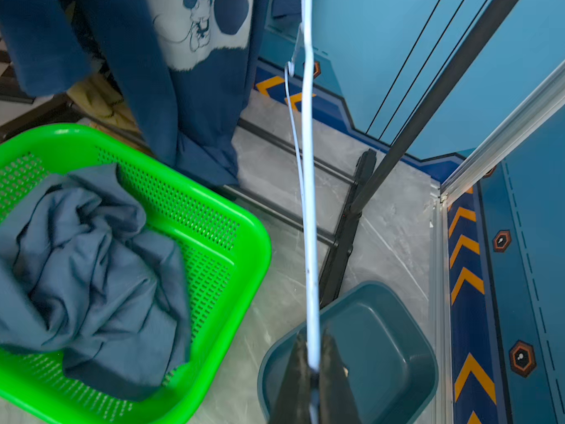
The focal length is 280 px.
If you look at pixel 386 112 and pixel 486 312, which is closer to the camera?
pixel 486 312

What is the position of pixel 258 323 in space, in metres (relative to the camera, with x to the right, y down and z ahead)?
(-0.033, 0.156, 0.445)

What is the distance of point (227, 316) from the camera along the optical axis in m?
0.368

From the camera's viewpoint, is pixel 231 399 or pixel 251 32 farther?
pixel 251 32

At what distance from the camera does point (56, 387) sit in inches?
12.32

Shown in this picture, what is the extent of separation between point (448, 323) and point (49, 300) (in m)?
0.643

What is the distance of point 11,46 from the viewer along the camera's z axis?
0.231 m

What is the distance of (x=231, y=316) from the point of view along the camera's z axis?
351 mm

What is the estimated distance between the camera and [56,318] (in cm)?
33.0

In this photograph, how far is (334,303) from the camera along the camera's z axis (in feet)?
1.348

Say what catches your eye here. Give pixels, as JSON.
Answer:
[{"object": "bare pale wire hanger", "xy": [310, 164]}]

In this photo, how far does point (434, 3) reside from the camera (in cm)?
46.3

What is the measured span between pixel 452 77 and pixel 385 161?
14.7cm

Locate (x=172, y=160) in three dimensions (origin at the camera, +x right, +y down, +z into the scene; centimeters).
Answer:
(-17.1, -7.7, 46.1)

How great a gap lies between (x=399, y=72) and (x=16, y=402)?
2.357 ft

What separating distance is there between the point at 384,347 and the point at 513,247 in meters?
0.288

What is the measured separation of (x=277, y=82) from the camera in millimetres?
709

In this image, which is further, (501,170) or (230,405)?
(501,170)
